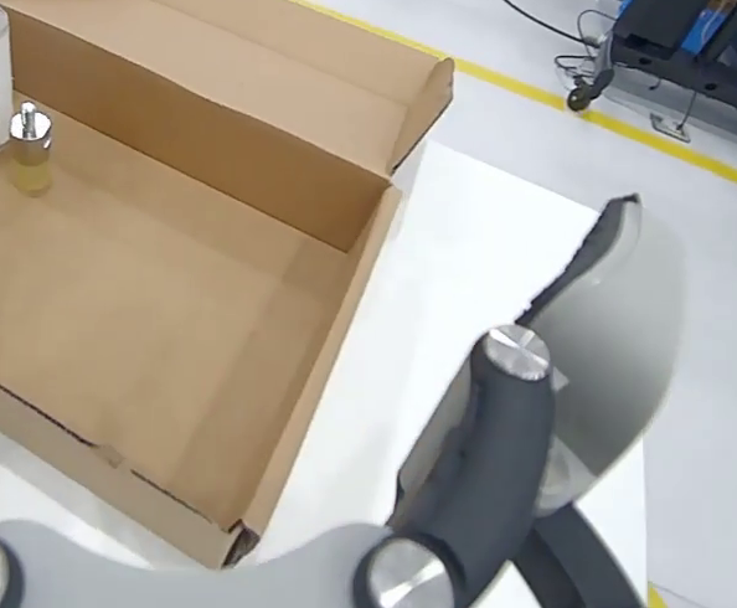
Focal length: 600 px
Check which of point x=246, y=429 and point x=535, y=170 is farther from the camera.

point x=535, y=170

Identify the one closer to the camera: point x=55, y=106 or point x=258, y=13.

point x=55, y=106

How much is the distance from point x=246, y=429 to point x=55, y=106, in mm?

274 mm

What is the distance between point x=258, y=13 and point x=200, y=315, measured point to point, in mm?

341 mm

